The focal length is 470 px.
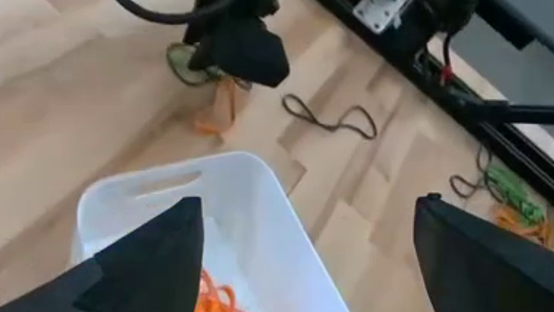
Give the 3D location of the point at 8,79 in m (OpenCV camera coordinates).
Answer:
(-0.211, -0.060, 0.361)

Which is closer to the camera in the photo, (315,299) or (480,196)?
(315,299)

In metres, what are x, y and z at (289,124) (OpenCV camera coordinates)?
(0.013, -0.033, 0.496)

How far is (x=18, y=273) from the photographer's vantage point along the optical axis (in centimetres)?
29.5

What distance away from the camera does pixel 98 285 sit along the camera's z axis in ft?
0.21

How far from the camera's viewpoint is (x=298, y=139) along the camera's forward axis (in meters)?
0.49

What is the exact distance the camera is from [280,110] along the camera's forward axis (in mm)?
503

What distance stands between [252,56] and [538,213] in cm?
49.8

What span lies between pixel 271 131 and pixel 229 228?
5.32 inches

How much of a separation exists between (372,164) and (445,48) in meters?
0.25

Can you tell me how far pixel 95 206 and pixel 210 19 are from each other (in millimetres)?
181

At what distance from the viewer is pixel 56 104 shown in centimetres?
37.1

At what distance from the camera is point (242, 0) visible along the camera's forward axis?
15.10 inches

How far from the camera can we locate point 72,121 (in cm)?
37.0

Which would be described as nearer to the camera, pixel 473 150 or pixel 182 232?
pixel 182 232

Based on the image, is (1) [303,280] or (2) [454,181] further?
(2) [454,181]

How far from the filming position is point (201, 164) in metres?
0.32

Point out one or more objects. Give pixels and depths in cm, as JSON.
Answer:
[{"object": "orange-filled basket", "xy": [301, 268], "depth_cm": 32.7}]
